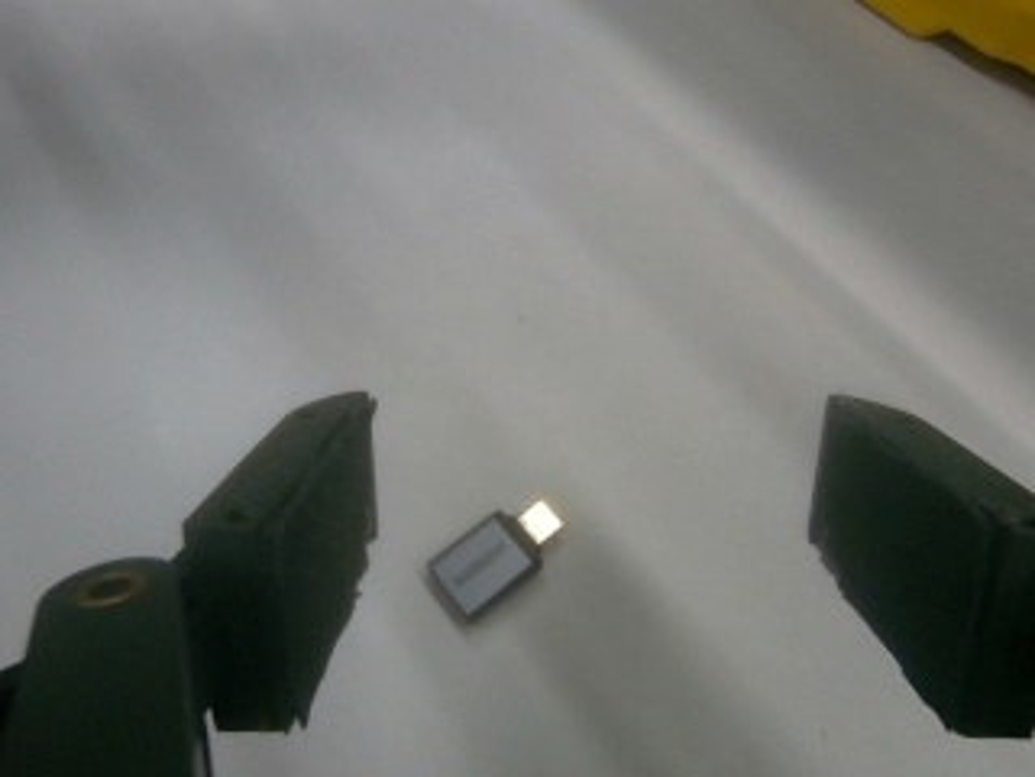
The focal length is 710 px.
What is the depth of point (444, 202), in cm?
18.9
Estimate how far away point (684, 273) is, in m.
0.181
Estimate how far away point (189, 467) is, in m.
0.150
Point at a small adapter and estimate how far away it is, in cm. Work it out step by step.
Pixel: (486, 564)
Endpoints: (448, 592), (554, 512)
Size in the image = √((554 − 448)² + (592 − 512)²) = 133 px
Physical size ≈ 2.8 cm
Depth = focal length × physical size / size in the image = 710 × 2.8 / 133 = 14.9 cm
